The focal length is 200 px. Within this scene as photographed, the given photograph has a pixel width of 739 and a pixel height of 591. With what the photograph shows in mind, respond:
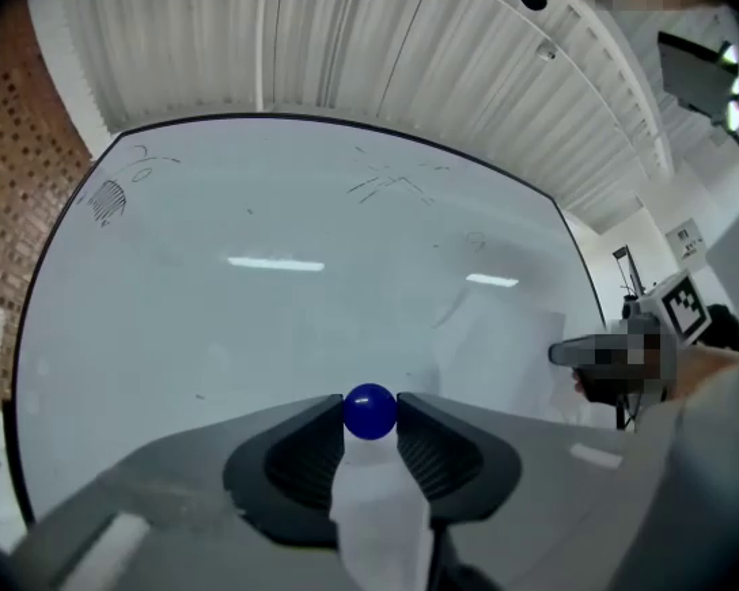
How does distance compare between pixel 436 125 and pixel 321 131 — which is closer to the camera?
pixel 321 131

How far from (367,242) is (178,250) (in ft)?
0.71

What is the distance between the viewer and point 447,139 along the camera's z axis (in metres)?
1.26

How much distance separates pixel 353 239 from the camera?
0.754 ft

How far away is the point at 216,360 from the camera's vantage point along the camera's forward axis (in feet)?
0.50

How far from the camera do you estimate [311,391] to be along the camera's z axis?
0.17 meters

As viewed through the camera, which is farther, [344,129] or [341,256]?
[344,129]

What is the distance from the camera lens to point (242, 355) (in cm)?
16.0

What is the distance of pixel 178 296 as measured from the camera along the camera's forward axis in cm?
15.7

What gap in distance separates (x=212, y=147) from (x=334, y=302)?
319 mm

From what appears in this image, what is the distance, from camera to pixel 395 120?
112.8 cm

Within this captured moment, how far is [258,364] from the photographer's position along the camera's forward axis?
0.16 meters

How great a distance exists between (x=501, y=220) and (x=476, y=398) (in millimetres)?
311

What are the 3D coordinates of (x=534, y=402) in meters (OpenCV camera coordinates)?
(0.224, 0.147, 0.220)

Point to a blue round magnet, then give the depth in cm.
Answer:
(370, 412), 9.2 cm

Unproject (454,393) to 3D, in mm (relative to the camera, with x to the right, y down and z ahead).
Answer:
(89, 103, 198)

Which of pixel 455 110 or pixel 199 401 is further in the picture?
pixel 455 110

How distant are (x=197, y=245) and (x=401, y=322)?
23.7cm
